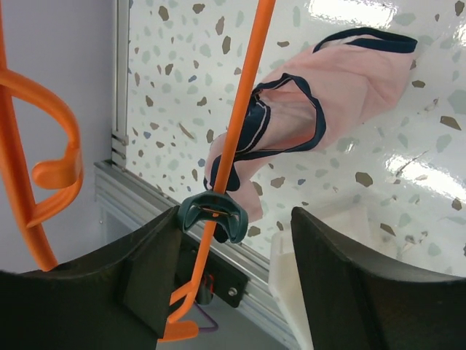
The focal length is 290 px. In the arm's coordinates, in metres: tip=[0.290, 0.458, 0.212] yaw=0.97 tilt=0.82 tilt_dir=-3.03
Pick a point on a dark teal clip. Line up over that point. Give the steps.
Dark teal clip: at (215, 212)
Where the gripper would land: (236, 213)
Offset right in the image ≈ -0.006 m
Offset up in the image ≈ 0.002 m
Image right, in the arm's axes = (cos(yaw), sin(yaw)) = (cos(0.97), sin(0.97)) = (0.565, 0.825)
Image up, in the arm's axes = (-sin(yaw), cos(yaw)) = (-0.825, 0.565)
Move = offset right × image right + offset up × image up = -0.006 × (0.565, 0.825) + 0.002 × (-0.825, 0.565) = (-0.005, -0.004) m
Target = tip + move = (0.290, 0.458) + (-0.005, -0.004) = (0.285, 0.454) m
Distance to move = √((-0.005)² + (-0.004)²) = 0.006 m
Lined up already (within 0.02 m)? 0.006 < 0.02, so yes
